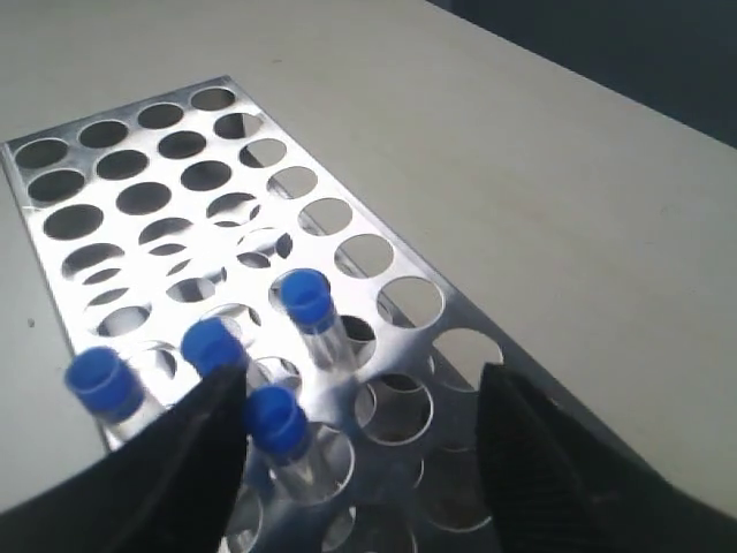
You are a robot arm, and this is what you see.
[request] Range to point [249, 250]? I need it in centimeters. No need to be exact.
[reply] 21 cm
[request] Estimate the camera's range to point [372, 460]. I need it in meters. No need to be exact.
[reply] 0.15 m
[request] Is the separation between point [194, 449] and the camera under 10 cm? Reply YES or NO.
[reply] YES
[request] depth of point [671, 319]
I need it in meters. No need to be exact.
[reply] 0.29 m
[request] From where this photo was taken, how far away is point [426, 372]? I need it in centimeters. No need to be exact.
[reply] 16 cm
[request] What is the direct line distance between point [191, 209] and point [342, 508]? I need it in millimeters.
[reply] 130 mm
